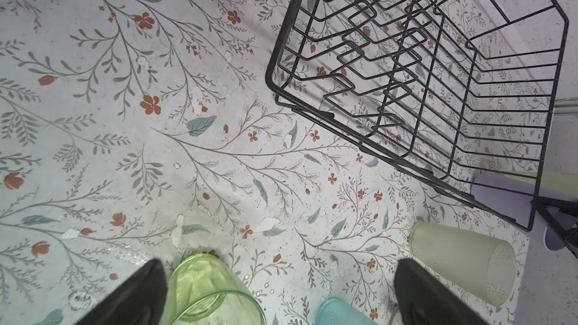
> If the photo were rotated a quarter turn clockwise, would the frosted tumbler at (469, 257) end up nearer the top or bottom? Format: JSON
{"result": "bottom"}
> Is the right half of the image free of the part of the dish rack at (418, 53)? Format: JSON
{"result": "no"}
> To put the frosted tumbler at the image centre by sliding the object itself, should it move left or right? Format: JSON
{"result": "left"}
